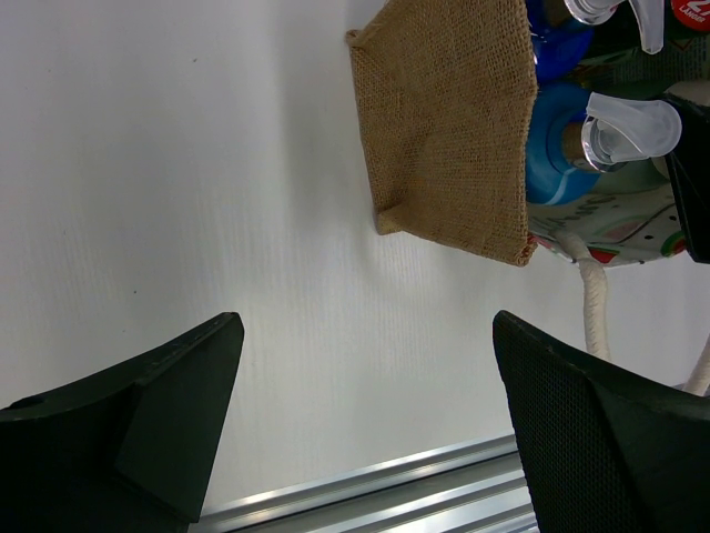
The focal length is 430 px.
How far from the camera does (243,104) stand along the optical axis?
10.77 inches

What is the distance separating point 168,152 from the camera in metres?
0.264

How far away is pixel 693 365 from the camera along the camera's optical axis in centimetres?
45.7

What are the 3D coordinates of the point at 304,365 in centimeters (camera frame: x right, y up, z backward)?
(-4.1, -7.1, -31.3)

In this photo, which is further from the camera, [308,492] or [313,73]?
[308,492]

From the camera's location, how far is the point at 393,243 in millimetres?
322

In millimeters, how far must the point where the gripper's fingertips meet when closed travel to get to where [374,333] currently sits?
182

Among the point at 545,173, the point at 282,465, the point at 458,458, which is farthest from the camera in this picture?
the point at 458,458

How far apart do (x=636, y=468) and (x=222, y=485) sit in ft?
0.996

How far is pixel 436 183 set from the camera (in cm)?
25.1

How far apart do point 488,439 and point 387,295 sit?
16.9cm

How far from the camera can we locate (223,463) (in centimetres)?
30.4

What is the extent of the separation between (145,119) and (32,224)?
0.290ft

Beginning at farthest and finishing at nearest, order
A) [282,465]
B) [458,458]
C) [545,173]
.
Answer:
[458,458] > [282,465] > [545,173]

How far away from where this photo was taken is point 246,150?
0.279 meters

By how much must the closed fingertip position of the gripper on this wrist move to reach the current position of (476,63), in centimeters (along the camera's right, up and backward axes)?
(5.0, 10.9, -4.2)

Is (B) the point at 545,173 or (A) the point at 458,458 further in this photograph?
(A) the point at 458,458

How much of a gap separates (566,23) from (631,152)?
57 millimetres

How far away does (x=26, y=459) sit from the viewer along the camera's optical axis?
5.8 centimetres

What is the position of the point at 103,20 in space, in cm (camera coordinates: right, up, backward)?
(-14.6, 14.0, -24.3)

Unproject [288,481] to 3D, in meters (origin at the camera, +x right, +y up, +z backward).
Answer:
(-0.054, -0.160, -0.323)

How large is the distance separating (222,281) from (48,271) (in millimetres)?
99

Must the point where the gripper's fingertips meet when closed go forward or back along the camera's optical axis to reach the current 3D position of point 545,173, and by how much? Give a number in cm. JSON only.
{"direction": "forward", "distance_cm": 4.5}

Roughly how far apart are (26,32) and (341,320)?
250mm

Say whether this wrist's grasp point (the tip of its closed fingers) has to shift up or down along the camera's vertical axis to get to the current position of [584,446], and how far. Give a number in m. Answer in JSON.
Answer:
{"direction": "down", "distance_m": 0.017}

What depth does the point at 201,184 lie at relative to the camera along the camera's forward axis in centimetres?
27.3

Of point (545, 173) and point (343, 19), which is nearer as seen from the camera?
point (545, 173)
